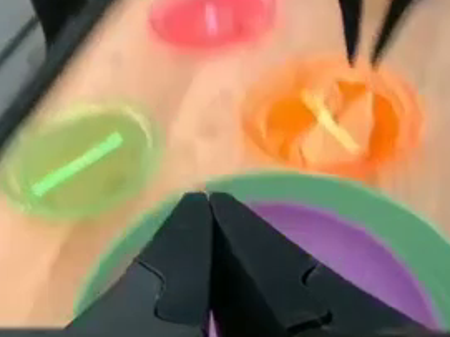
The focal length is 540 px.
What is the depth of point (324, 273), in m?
0.072
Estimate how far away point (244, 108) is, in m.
0.527
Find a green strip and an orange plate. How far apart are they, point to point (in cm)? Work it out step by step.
Green strip: at (62, 175), depth ≈ 50.7 cm
Orange plate: at (331, 113), depth ≈ 50.0 cm
Gap across the image ≈ 25.8 cm
Depth gap = 50.7 − 50.0 = 0.7 cm
Total distance = √(gap across the image² + depth gap²) = √(25.8² + 0.7²) = 25.8 cm
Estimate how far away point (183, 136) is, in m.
0.515
